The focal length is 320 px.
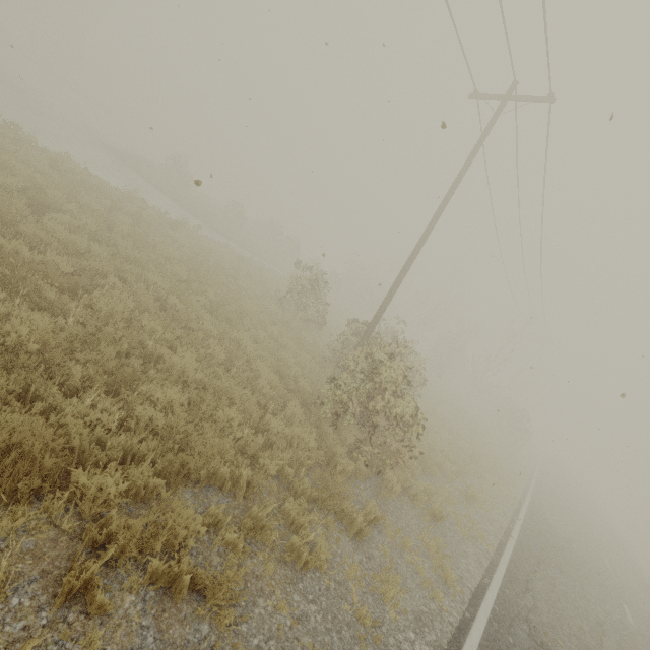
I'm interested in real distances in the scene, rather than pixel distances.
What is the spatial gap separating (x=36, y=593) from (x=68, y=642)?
0.47 m

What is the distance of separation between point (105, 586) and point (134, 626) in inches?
17.1

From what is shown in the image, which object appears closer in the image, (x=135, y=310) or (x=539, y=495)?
(x=135, y=310)

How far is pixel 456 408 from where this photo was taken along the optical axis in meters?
24.4

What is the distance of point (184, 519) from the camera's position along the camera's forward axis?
3.56 metres

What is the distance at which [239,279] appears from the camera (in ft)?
48.7

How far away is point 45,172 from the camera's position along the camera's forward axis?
10.5 meters

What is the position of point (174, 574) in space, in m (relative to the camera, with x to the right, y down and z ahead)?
(-1.50, 2.48, 3.23)

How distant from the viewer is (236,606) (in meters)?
3.53

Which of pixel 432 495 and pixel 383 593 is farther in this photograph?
pixel 432 495

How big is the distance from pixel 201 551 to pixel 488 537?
8810 mm

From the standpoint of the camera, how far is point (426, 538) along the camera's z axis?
7137 mm

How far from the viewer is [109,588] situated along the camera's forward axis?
9.60ft

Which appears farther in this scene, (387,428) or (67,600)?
(387,428)

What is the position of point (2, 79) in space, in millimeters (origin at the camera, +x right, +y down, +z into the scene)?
(-20836, -15848, 21000)

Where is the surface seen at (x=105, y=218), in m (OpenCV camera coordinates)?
(-7.10, -3.43, 10.49)

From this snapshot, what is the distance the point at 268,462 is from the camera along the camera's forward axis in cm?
545

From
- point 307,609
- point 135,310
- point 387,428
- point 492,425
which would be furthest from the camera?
point 492,425

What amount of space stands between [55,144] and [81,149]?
2.98 metres

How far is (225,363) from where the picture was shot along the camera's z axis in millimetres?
7754

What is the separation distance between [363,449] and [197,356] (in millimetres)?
4617

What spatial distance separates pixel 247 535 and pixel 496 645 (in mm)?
4804

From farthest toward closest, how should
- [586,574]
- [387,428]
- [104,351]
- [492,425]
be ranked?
1. [492,425]
2. [586,574]
3. [387,428]
4. [104,351]
